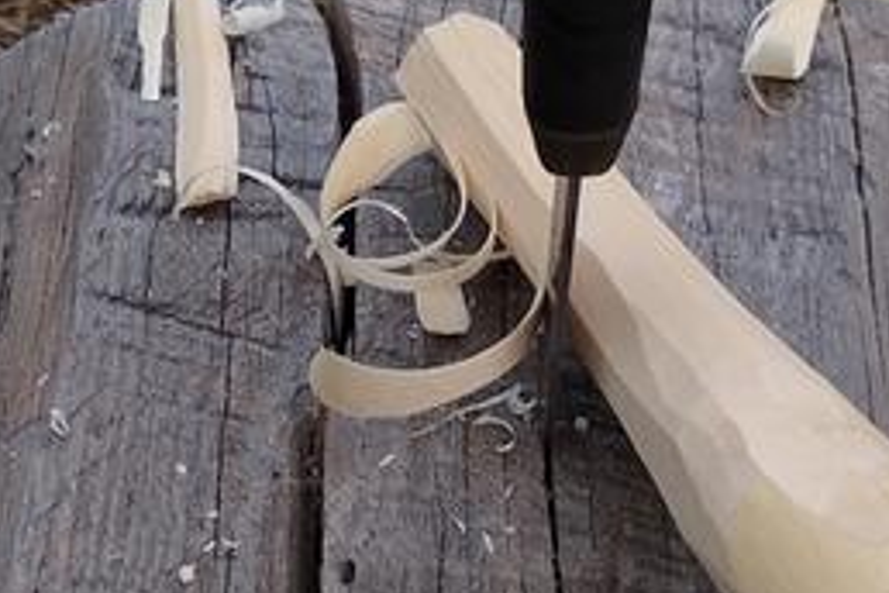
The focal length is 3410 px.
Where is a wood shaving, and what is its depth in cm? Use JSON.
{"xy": [198, 63], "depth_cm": 53.7}
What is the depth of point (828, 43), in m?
0.558
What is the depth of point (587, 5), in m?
0.417
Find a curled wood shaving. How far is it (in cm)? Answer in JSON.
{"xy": [408, 274], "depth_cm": 50.5}
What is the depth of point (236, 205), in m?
0.527
